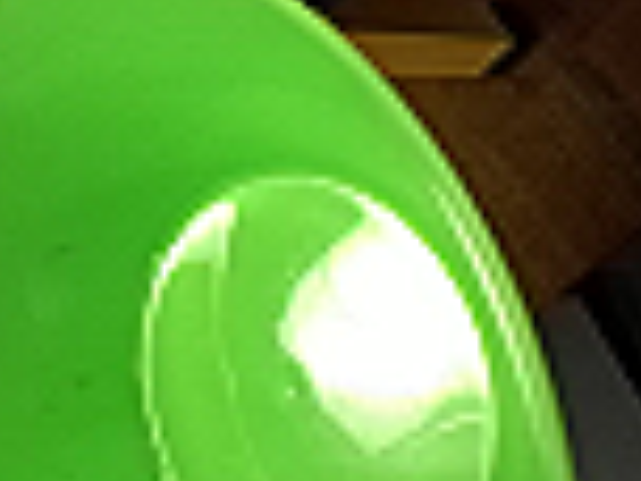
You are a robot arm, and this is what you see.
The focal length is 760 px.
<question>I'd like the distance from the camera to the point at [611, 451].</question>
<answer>0.720 m</answer>
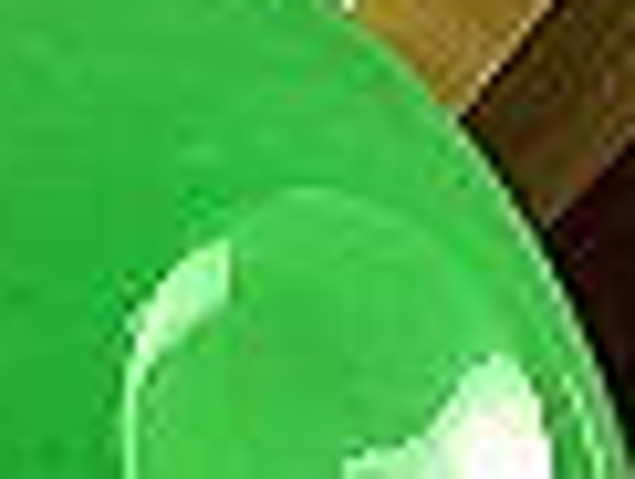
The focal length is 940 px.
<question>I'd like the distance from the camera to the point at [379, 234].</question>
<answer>0.179 m</answer>
